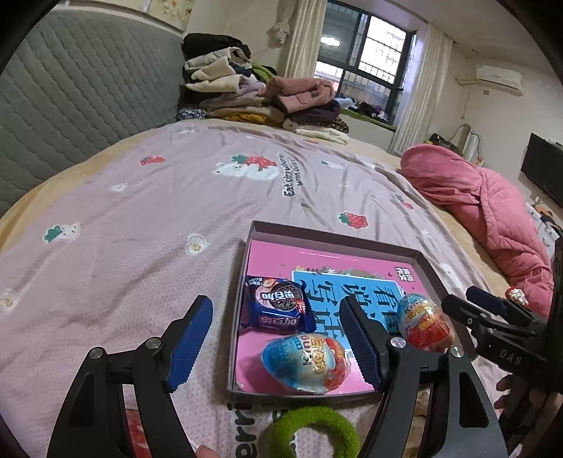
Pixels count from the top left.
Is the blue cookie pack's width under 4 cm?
no
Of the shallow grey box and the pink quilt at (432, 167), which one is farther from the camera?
pink quilt
